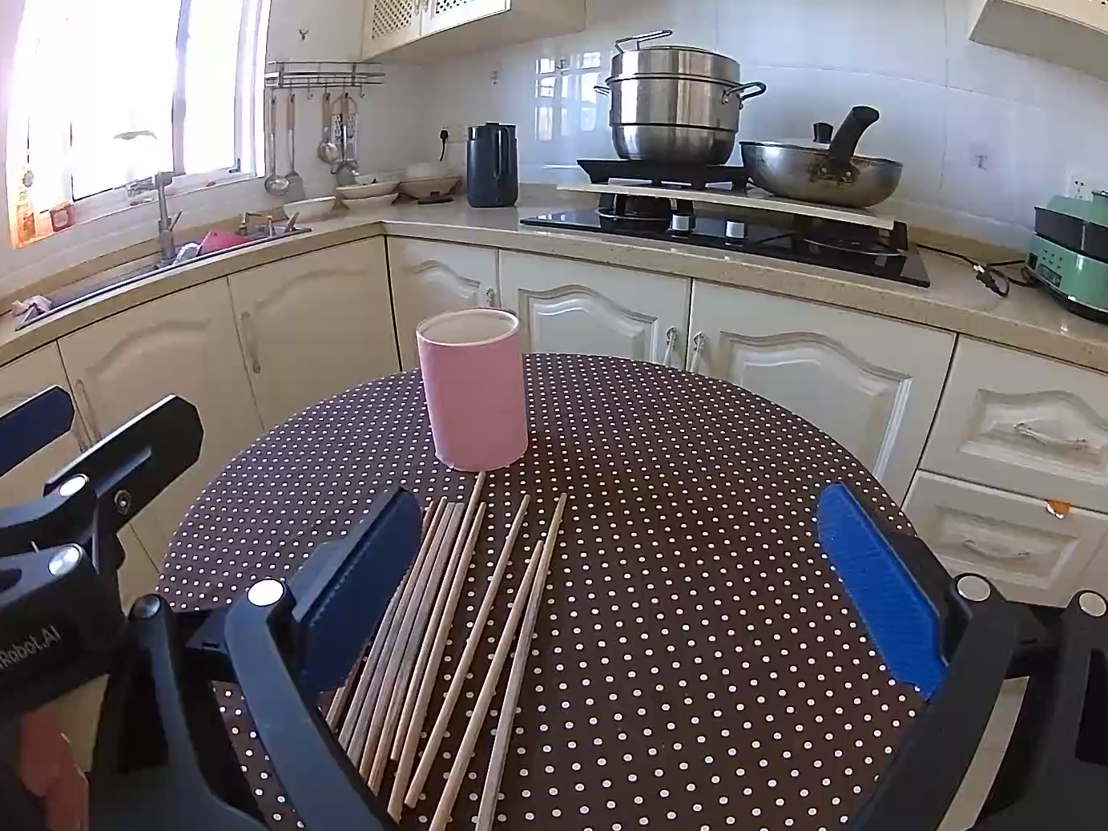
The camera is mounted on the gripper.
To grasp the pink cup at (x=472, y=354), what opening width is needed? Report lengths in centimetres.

7.6 centimetres

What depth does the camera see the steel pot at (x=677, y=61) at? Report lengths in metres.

0.802 metres

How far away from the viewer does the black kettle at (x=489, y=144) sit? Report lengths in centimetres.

118.5 centimetres

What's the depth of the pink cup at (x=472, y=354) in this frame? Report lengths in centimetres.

33.7 centimetres

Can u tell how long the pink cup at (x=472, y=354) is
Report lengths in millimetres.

131 millimetres

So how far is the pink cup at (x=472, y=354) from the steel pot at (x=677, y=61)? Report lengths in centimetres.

73.9 centimetres

